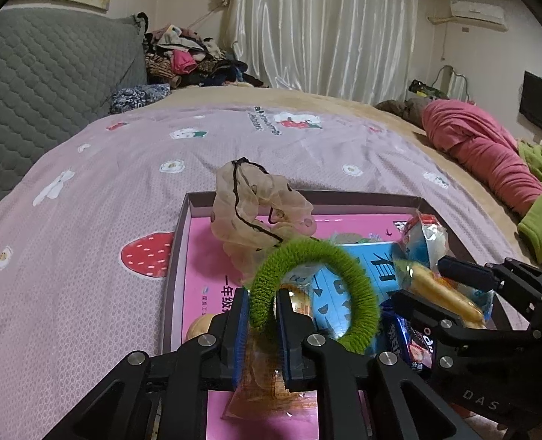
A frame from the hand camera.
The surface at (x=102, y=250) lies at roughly 18 centimetres from the camera.
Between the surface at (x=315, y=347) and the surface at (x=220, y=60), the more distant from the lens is the surface at (x=220, y=60).
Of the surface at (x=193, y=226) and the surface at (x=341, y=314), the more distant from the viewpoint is the surface at (x=193, y=226).
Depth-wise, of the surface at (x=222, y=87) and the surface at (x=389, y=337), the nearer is the surface at (x=389, y=337).
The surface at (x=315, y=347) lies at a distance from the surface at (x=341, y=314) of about 10 centimetres.
